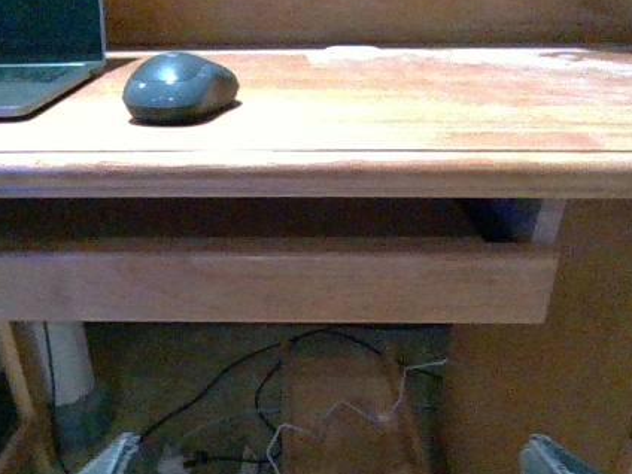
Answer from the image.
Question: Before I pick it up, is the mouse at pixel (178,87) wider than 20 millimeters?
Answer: yep

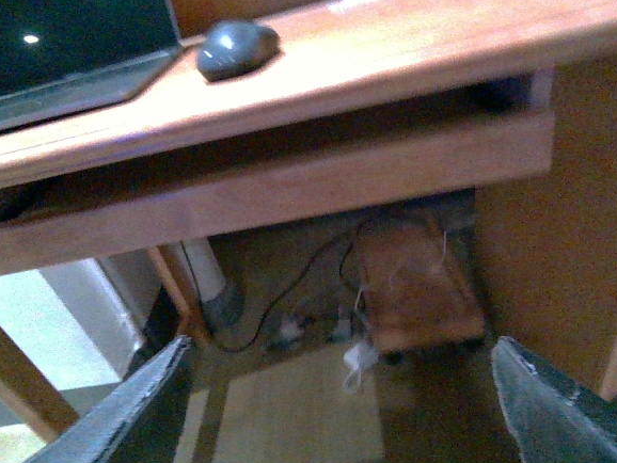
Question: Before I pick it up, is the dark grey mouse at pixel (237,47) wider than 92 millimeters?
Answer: nope

